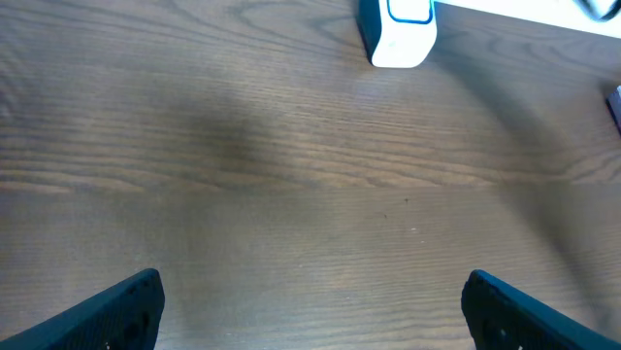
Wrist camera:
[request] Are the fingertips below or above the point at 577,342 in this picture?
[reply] above
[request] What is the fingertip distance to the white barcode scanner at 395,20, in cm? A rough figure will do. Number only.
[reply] 40
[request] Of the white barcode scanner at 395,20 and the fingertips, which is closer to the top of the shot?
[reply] the white barcode scanner at 395,20
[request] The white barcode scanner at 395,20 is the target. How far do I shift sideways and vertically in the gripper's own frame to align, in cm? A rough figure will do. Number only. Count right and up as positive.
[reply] 11, 7
